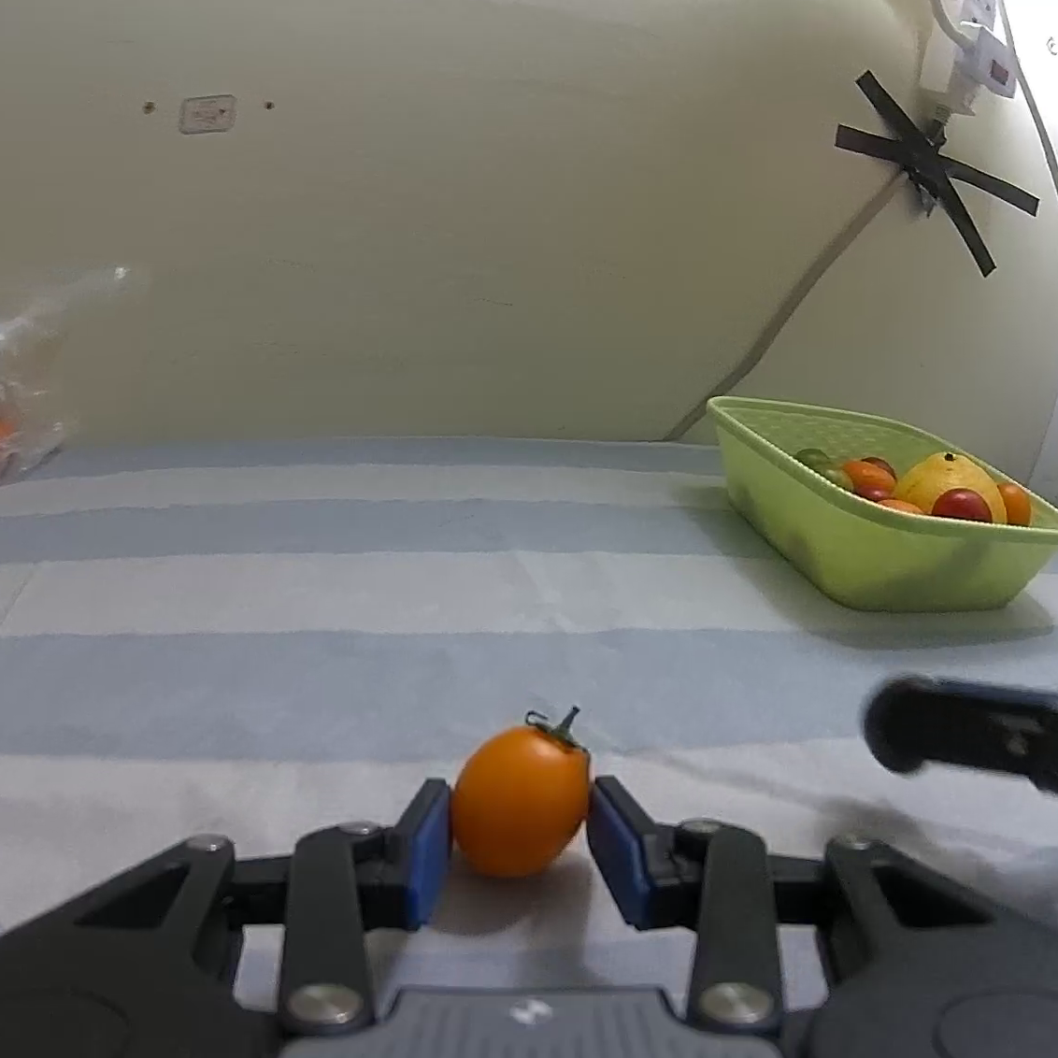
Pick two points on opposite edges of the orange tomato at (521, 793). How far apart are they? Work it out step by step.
Physical size ~ 3.3 cm
Opposite edges: (514, 726), (530, 876)
Apparent size = sqrt((530 - 514)**2 + (876 - 726)**2) = 151 px
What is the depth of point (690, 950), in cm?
14.7
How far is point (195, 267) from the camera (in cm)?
34.9
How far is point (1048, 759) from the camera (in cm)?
10.6
